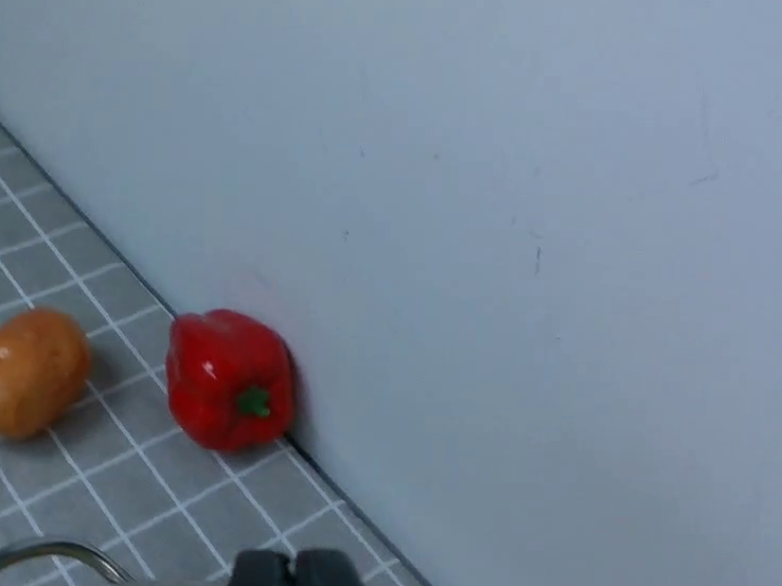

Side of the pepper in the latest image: left.
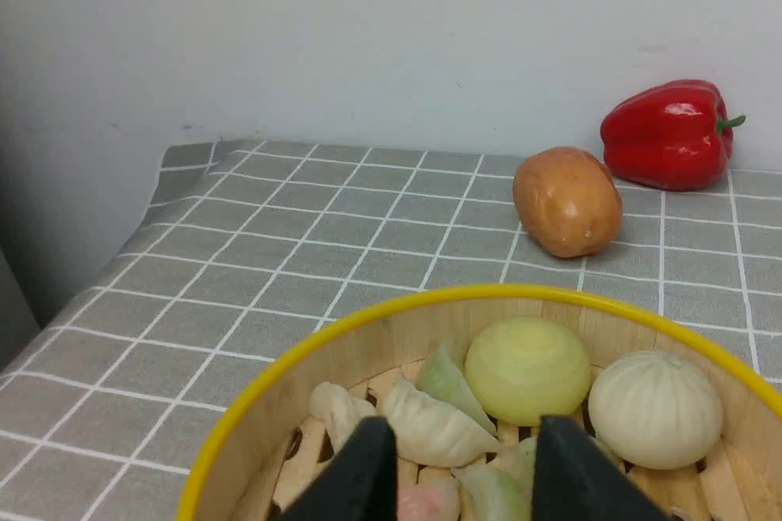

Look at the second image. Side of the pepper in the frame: right.
